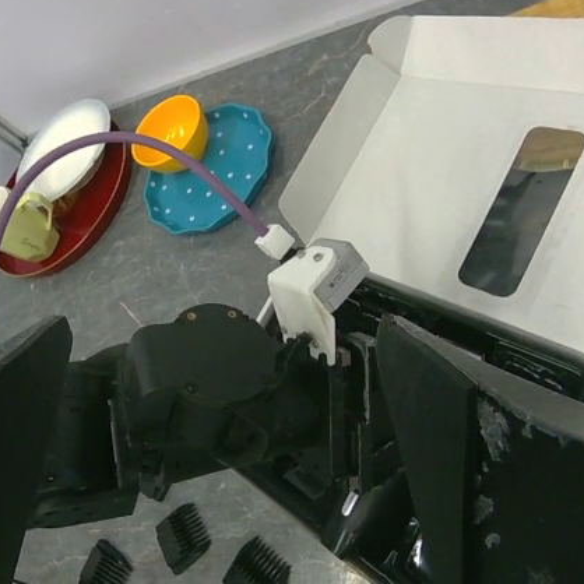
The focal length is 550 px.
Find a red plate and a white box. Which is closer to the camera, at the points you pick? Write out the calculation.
Red plate: pixel (84, 213), depth ≈ 84.0 cm
White box: pixel (401, 172), depth ≈ 50.2 cm
Comparison: 50.2 < 84.0
Answer: white box
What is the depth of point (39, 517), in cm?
27.3
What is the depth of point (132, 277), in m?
0.730
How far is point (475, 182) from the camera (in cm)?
45.9
